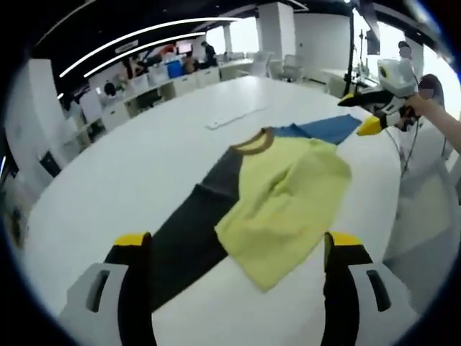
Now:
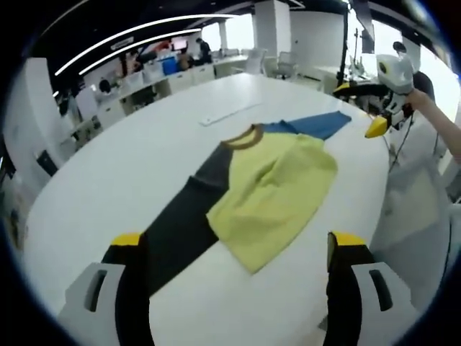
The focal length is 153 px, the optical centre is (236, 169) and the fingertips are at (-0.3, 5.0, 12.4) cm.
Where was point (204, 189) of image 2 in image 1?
[211, 197]
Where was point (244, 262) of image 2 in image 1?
[255, 278]
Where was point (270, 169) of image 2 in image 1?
[284, 176]
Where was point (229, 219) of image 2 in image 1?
[239, 232]
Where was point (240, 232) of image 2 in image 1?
[251, 246]
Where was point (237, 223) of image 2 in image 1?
[248, 236]
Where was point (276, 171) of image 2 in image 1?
[290, 179]
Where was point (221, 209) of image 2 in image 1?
[231, 221]
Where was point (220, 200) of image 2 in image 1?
[229, 212]
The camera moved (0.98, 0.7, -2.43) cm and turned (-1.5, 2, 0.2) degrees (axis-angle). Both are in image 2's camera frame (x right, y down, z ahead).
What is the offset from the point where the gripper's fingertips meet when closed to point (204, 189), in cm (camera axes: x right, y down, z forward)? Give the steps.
In image 1: (211, 197)
Lens distortion: small
With the camera's turn undone = (211, 197) rotated by (1.5, -2, -0.2) degrees = (206, 193)
Parallax in y = 193 - 189 = 4 px, too small to triangulate
Estimated depth: about 31.2 cm
Right of the camera: about -6.8 cm
Down from the camera: about 4.2 cm
From the fingertips = (right, down, depth) - fingertips = (-6.8, 4.2, 31.2) - (-0.3, 5.0, 12.4) = (-6.5, -0.8, 18.8) cm
Between the fingers? no
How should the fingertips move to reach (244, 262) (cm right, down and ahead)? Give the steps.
In image 1: (255, 278)
Lens distortion: too large to triangulate
Estimated depth: about 20.5 cm
Right of the camera: about 1.1 cm
Down from the camera: about 14.3 cm
From the fingertips = (right, down, depth) - fingertips = (1.1, 14.3, 20.5) - (-0.3, 5.0, 12.4) = (1.4, 9.3, 8.1) cm
Between the fingers? no
